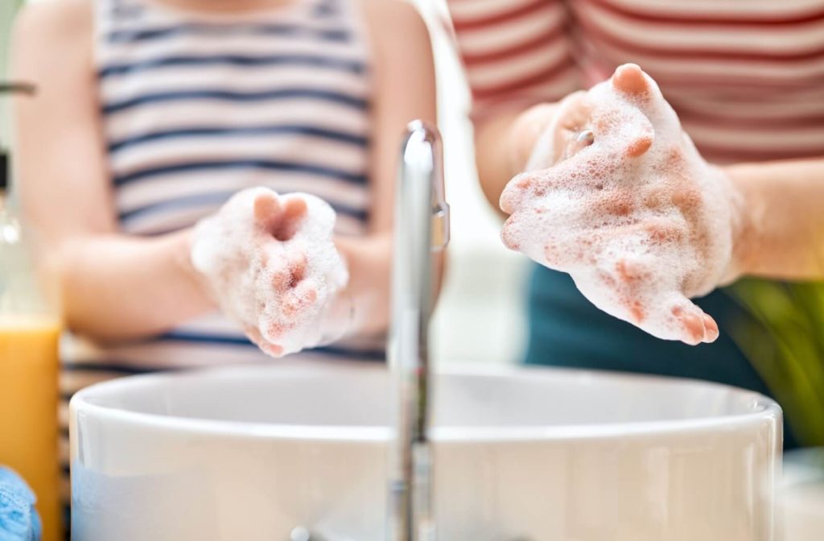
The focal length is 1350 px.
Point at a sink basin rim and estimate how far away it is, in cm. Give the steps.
Location: (441, 435)
Edge pixels: (70, 406), (777, 415)
Apparent size = √((777 − 70)² + (415 − 406)²) = 707 px
Physical size ≈ 41.0 cm
Depth = focal length × physical size ÷ apparent size = 1350 × 41.0 ÷ 707 = 78.3 cm
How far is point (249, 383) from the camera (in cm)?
100.5
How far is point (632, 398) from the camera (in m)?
0.995
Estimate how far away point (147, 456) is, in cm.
79.1
